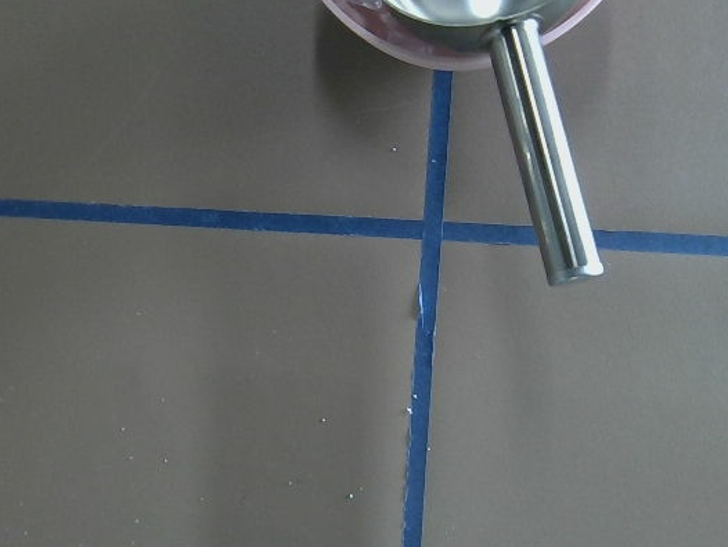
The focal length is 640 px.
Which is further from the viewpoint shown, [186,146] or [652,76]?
[186,146]

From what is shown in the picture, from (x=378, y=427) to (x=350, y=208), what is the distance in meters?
0.117

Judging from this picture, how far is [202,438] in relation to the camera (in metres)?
0.351

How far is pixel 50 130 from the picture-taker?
14.18 inches

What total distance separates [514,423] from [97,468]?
23.0 cm

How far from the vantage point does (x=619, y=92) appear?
0.321m

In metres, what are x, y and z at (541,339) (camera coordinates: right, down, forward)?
(0.092, 0.034, 0.327)

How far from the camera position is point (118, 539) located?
0.358 metres

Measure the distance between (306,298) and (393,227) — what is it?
2.35 inches

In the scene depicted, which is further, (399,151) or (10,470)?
(10,470)

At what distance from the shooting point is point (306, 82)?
0.341 m

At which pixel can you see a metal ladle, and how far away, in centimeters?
(544, 159), 22.1 centimeters

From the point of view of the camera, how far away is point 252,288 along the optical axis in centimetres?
34.6

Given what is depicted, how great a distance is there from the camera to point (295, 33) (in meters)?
0.342

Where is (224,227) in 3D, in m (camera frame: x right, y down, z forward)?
(-0.075, -0.025, 0.348)

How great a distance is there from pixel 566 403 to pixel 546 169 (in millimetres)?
153

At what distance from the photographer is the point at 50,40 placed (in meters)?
0.360
